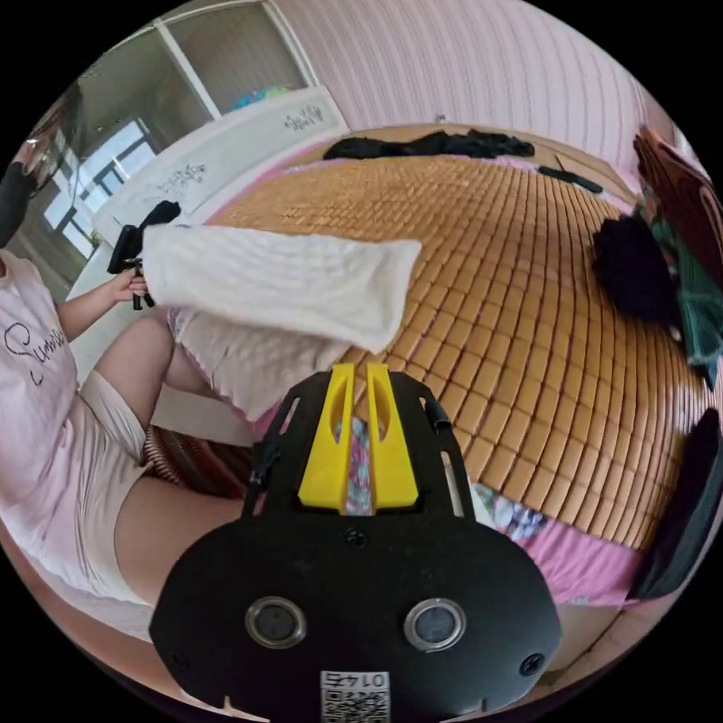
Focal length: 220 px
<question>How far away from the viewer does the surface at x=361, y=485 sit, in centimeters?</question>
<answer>22.7 centimeters</answer>
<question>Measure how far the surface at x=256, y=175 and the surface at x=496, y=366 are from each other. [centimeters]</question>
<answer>182.7 centimeters</answer>
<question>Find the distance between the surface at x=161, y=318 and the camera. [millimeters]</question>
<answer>568 millimeters</answer>
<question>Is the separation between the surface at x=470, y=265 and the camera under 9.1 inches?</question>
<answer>no</answer>
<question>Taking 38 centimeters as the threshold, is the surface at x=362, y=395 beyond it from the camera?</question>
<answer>no</answer>
